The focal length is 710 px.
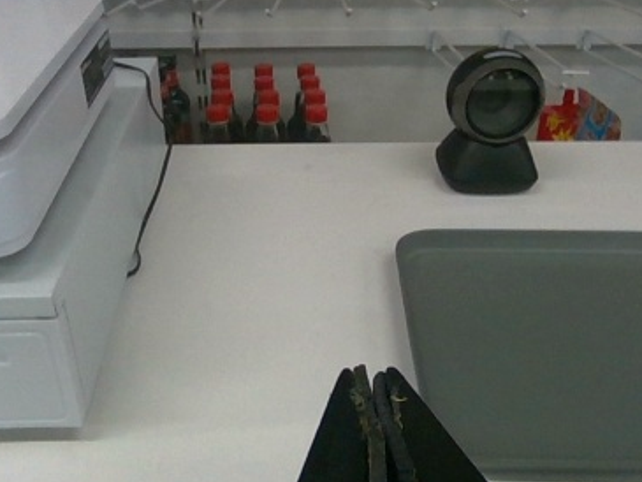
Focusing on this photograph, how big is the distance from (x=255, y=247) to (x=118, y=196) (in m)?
0.14

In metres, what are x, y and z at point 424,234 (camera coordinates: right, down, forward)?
(0.088, -0.006, 0.601)

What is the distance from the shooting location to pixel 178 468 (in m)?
0.40

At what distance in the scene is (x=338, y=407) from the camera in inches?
3.39

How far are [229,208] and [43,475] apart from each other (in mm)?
327

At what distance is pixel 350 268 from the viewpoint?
1.911ft

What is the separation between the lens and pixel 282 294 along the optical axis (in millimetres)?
549

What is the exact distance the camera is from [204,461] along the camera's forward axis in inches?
15.95

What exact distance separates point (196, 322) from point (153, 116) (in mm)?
257

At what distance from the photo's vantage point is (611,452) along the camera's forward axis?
0.42 metres

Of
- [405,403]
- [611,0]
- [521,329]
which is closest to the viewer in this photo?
[405,403]

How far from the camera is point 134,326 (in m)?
0.51

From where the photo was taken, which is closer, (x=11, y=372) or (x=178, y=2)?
(x=11, y=372)

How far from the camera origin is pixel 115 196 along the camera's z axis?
504mm

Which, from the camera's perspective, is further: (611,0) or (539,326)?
(611,0)

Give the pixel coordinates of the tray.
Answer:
(632,347)

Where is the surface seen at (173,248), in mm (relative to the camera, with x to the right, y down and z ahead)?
(-126, 6, 602)

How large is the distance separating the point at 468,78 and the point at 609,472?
38.1 centimetres
